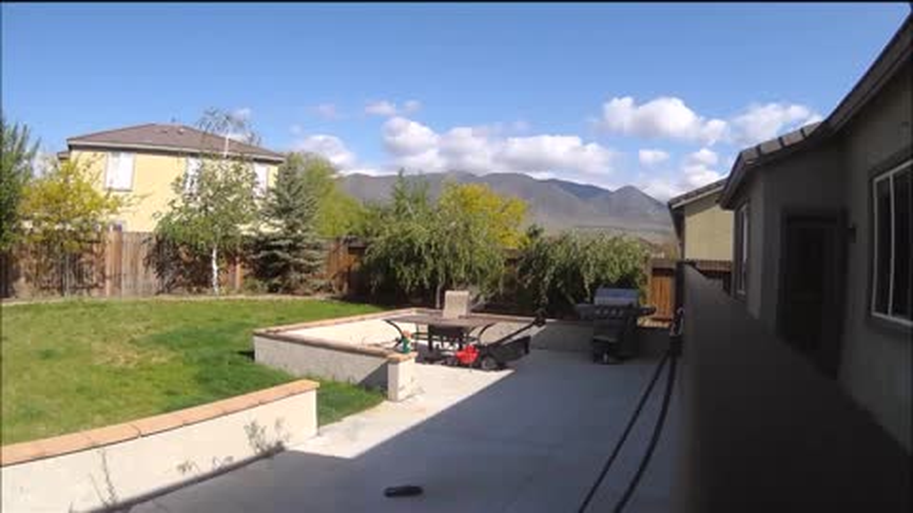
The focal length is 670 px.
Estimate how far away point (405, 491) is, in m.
4.84
